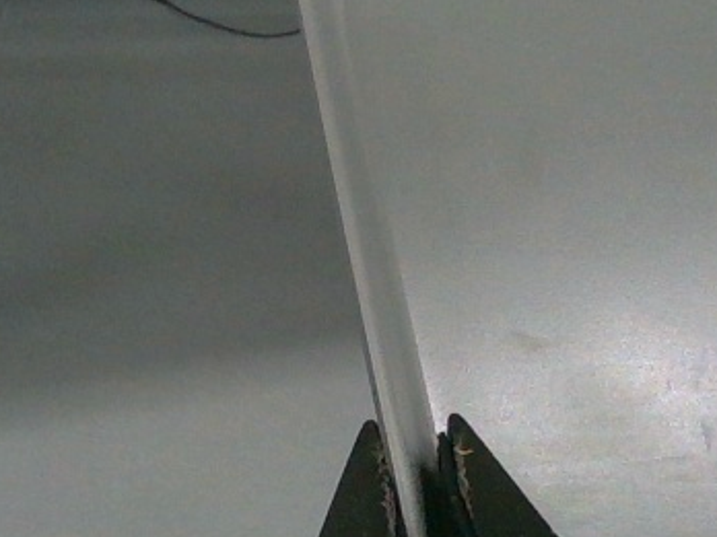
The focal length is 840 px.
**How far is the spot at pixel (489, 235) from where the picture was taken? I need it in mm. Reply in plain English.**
Looks like 121 mm.

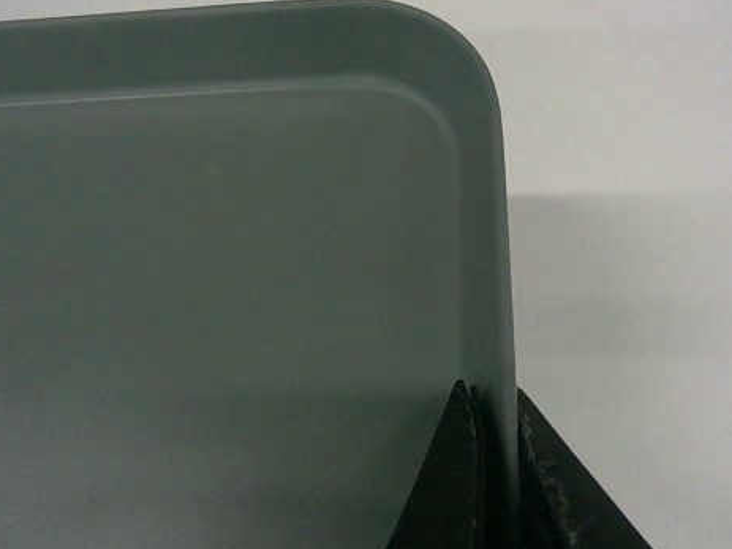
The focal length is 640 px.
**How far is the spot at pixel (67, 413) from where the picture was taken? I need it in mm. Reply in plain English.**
Looks like 113 mm.

